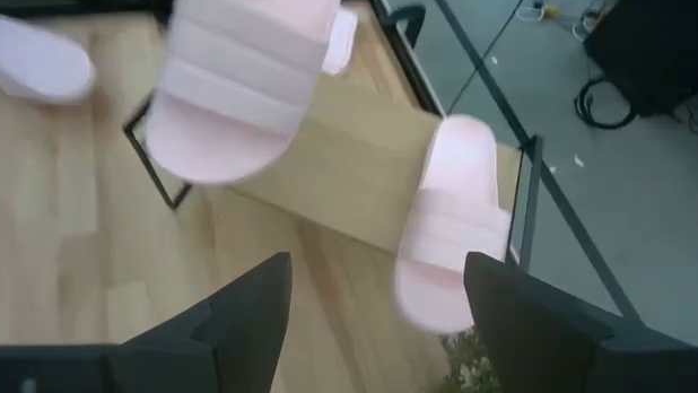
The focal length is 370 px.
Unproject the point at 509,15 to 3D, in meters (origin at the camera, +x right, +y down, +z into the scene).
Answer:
(1.000, -1.124, 2.269)

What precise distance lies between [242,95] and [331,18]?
0.086 m

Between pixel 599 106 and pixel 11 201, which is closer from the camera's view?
pixel 11 201

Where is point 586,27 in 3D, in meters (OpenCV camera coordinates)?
(1.487, -1.054, 2.278)

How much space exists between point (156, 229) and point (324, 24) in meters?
0.370

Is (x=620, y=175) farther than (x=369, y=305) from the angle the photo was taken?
Yes

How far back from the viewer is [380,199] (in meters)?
0.399

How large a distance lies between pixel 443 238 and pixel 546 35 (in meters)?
2.437

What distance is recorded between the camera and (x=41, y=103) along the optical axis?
54.5 cm

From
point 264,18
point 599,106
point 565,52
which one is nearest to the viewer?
point 264,18

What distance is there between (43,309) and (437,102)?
2.106ft

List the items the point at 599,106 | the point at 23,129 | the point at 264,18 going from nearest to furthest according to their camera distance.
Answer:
the point at 264,18 < the point at 23,129 < the point at 599,106

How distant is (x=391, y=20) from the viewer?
2.380 ft

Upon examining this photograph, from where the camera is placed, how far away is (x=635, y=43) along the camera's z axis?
1.937 m

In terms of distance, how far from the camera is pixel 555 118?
1908 mm

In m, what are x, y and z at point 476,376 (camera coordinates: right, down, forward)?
(0.108, 0.153, 0.307)

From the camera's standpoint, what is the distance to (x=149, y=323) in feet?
1.409

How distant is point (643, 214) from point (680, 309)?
440mm

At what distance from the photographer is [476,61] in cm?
202.2

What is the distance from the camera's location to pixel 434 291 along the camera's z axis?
319 millimetres

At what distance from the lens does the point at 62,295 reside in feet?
1.411

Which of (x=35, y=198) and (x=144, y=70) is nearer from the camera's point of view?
(x=35, y=198)

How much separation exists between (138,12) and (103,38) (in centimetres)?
8.3
